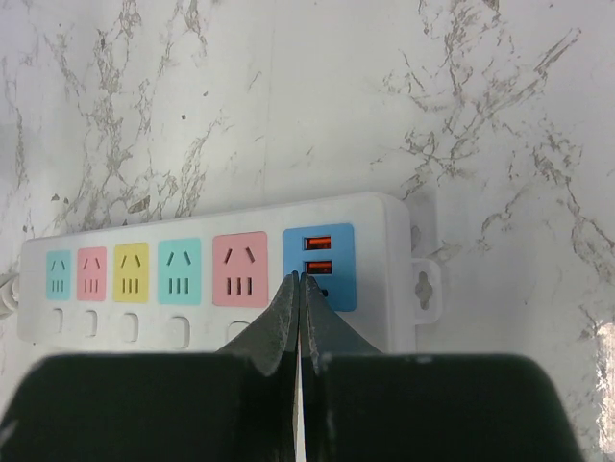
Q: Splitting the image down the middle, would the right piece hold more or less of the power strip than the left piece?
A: Less
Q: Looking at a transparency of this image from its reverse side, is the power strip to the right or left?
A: Right
